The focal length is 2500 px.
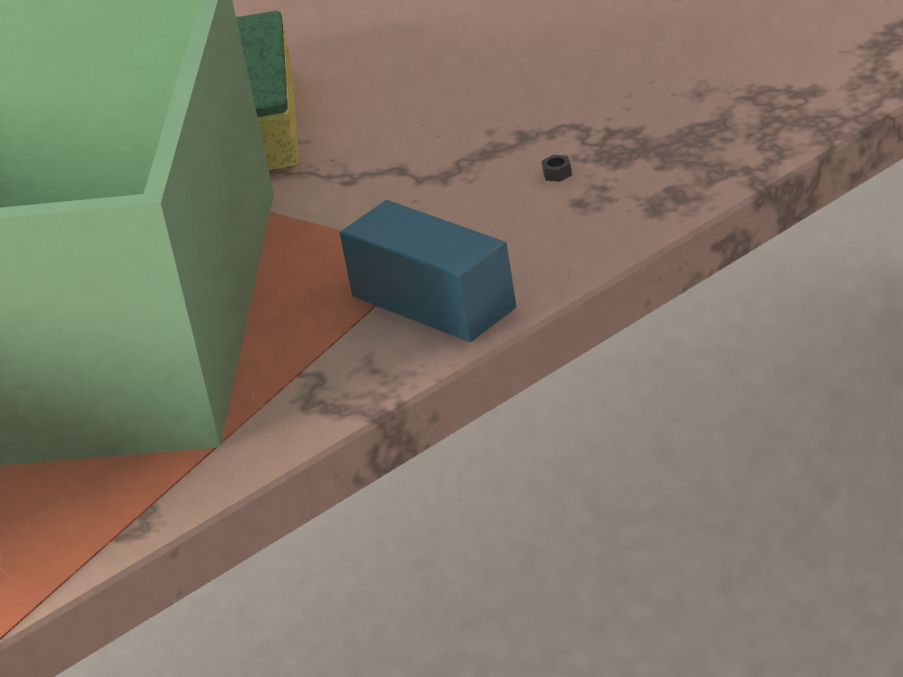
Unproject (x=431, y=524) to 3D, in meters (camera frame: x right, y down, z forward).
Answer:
(-0.017, 0.155, 2.081)

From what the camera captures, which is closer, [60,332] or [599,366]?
[60,332]

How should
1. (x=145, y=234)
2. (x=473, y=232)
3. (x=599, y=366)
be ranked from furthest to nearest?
(x=599, y=366) > (x=473, y=232) > (x=145, y=234)

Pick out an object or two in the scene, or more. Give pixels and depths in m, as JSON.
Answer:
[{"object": "nut", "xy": [556, 167], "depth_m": 1.174}]

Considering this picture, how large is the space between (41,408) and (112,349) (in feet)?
0.15

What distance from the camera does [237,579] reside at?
2058 mm

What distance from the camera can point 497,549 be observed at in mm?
2042

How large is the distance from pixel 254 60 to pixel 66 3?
0.13 meters

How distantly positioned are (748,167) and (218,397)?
11.17 inches

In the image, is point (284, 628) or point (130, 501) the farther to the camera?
point (284, 628)

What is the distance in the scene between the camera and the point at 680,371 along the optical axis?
2209 millimetres

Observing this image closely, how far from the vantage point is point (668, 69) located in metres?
1.25

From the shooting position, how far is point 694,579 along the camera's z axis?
197.6 centimetres

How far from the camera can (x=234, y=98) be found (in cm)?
112.8

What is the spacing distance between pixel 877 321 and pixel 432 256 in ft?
4.01

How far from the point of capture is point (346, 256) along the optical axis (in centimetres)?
110.5

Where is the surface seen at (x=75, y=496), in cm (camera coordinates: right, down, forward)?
(-15.4, 6.5, 102.4)

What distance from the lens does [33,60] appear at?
1158mm
